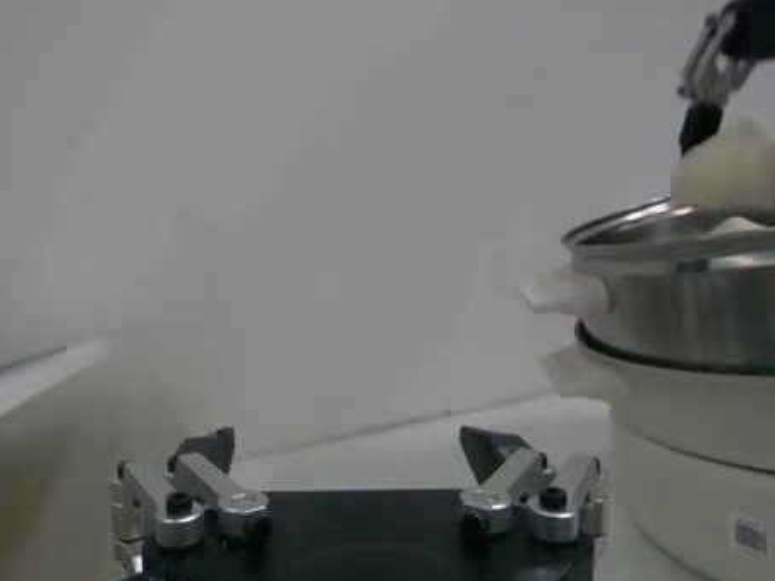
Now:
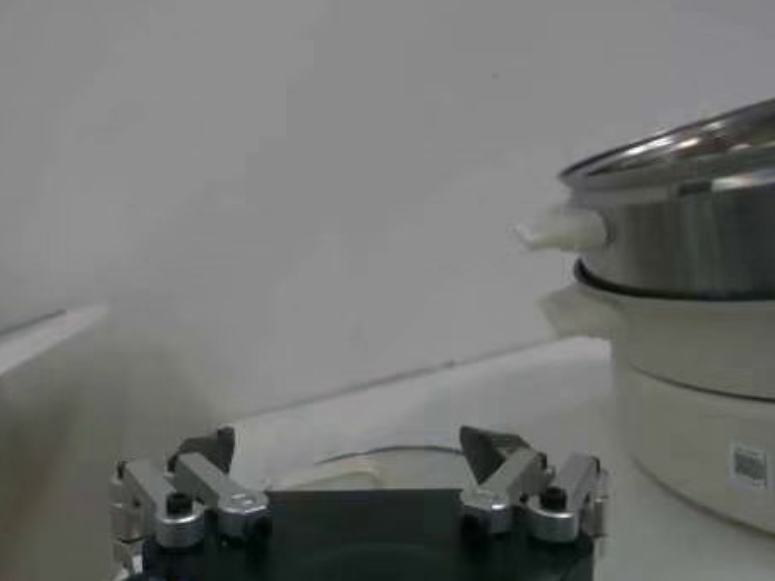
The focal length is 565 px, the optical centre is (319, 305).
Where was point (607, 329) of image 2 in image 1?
[609, 393]
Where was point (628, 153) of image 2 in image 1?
[626, 218]
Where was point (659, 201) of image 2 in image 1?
[658, 274]
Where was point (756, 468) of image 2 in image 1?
[756, 539]
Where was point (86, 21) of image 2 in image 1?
[103, 66]
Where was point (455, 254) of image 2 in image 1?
[454, 304]
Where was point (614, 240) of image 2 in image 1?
[615, 308]
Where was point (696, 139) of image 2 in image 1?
[692, 207]
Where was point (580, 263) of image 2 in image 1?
[580, 323]
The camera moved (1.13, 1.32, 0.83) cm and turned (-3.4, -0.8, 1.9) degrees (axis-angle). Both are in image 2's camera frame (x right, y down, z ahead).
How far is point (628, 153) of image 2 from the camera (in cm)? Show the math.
In image 1: (626, 218)
Lens distortion: small
With the camera's turn undone = (626, 218) rotated by (3.4, 0.8, -1.9) degrees = (636, 172)
Shift in y = 172 - 153 = 19 px
Pixels from centre = 172 - 305 = -133 px
Depth = (focal length * move down - pixels from centre * move ahead) / shift = (565 * 1.32 - (-133) * 0.83) / 19 = (745.8 - (-110.39)) / 19 = 856.19 / 19 = 45.1 cm
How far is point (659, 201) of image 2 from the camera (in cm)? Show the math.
In image 1: (658, 274)
Lens distortion: small
With the camera's turn undone = (658, 274) rotated by (3.4, 0.8, -1.9) degrees = (669, 228)
Shift in y = 228 - 201 = 27 px
Pixels from centre = 228 - 305 = -77 px
Depth = (focal length * move down - pixels from centre * move ahead) / shift = (565 * 1.32 - (-77) * 0.83) / 27 = (745.8 - (-63.91)) / 27 = 809.71 / 27 = 30.0 cm
